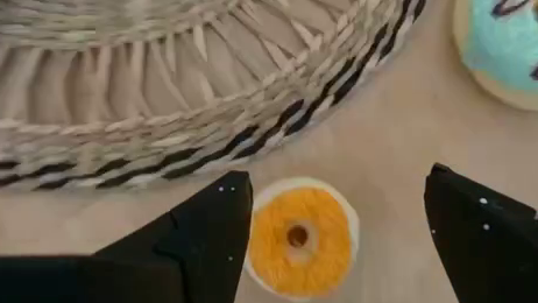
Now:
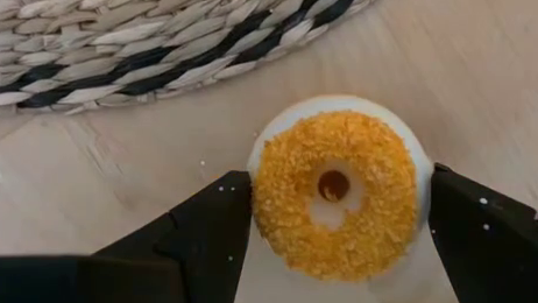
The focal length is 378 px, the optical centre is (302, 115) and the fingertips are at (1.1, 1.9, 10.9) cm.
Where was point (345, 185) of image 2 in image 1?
[305, 236]
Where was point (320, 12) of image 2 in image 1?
[290, 125]
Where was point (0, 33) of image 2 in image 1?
[93, 141]
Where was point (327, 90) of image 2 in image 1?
[293, 174]
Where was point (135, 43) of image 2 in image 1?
[174, 146]
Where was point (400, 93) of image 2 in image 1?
[341, 174]
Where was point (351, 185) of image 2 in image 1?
[309, 235]
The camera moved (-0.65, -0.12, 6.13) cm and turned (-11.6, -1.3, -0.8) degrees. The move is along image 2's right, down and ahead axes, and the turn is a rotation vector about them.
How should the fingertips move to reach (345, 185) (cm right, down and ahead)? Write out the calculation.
In image 1: (305, 236)
Lens distortion: small
Corrected for the turn = (305, 236) rotated by (11.6, 1.3, 0.8) degrees = (312, 156)
Parallax in x = 312 - 345 = -33 px
Pixels from centre = 312 - 302 = 10 px
Depth = (focal length · move right - pixels from centre · move ahead) / parallax = (378 · (-0.65) - 10 · 6.13) / (-33) = (-245.7 - 61.3) / (-33) = -307 / (-33) = 9.3 cm
Right of the camera = (x - centre x) · depth / focal length = (345 - 302) · 9.3 / 378 = 1.1 cm
Down from the camera = (y - centre y) · depth / focal length = (185 - 115) · 9.3 / 378 = 1.7 cm
From the fingertips = (right, down, depth) - fingertips = (1.1, 1.7, 9.3) - (1.1, 1.9, 10.9) = (0.0, -0.2, -1.6) cm
Is that point where the fingertips would close? yes
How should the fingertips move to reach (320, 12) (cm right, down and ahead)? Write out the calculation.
In image 1: (290, 125)
Lens distortion: small
Corrected for the turn = (290, 125) rotated by (11.6, 1.3, 0.8) degrees = (299, 48)
Parallax in y = 48 - 12 = 36 px
Pixels from centre = 48 - 115 = -67 px
Depth = (focal length · move down - pixels from centre · move ahead) / parallax = (378 · (-0.12) - (-67) · 6.13) / 36 = (-45.36 - (-410.71)) / 36 = 365.35 / 36 = 10.1 cm
Right of the camera = (x - centre x) · depth / focal length = (320 - 302) · 10.1 / 378 = 0.5 cm
Down from the camera = (y - centre y) · depth / focal length = (12 - 115) · 10.1 / 378 = -2.8 cm
From the fingertips = (right, down, depth) - fingertips = (0.5, -2.8, 10.1) - (1.1, 1.9, 10.9) = (-0.6, -4.7, -0.8) cm
Is that point where the fingertips would close? no
